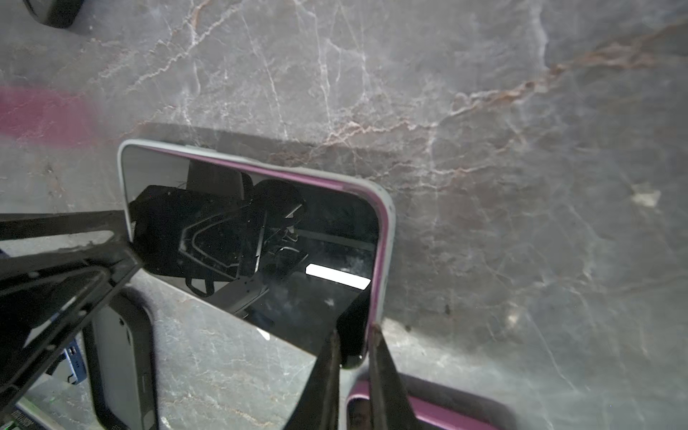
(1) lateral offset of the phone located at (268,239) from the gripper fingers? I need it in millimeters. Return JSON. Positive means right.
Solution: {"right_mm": -37}
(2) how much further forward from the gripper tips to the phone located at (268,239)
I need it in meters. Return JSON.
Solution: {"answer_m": 0.033}
